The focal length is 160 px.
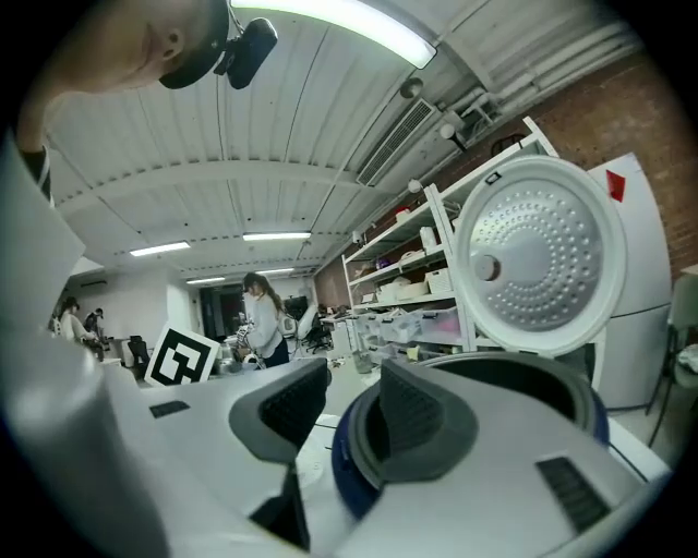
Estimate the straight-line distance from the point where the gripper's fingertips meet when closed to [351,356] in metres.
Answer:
3.214

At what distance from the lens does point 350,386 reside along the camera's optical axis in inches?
75.71

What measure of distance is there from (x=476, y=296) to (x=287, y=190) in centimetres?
261.0

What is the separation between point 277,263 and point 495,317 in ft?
17.329

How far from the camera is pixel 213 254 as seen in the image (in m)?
3.306

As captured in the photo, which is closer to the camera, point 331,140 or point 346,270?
point 331,140

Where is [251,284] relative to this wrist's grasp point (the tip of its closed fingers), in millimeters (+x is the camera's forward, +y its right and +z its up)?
(1335, -978, 8)

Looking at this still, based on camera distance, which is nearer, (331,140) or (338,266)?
(331,140)

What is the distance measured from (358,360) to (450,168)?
9.396 ft

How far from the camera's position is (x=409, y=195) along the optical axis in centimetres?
220.9

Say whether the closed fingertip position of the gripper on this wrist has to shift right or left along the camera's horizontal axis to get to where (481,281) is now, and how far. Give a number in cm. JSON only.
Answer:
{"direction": "right", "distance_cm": 23.2}

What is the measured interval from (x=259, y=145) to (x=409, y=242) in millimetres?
2268

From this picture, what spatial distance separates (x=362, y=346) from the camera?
2844 mm

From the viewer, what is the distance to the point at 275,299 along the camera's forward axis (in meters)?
1.515

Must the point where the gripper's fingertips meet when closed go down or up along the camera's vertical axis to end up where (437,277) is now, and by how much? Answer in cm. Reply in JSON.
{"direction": "up", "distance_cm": 8.1}

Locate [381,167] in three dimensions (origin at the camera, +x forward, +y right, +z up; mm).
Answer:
(1689, 330, 1331)

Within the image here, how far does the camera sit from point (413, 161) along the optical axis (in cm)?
161.0

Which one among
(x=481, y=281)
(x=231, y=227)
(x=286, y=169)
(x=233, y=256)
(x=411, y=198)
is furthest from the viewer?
(x=233, y=256)

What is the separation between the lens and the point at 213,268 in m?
4.011

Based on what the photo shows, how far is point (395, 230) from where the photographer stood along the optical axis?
6.046 feet

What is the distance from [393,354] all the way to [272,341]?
1.432 metres

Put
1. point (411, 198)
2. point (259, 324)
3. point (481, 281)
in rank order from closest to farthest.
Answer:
point (481, 281) < point (259, 324) < point (411, 198)

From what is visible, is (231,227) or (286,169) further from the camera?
(231,227)

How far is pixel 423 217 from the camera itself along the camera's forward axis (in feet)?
5.165

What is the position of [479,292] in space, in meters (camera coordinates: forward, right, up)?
(0.251, 0.226, -0.022)

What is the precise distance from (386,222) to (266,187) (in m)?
1.968

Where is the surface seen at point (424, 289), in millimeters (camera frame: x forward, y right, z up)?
(1675, 770, -97)
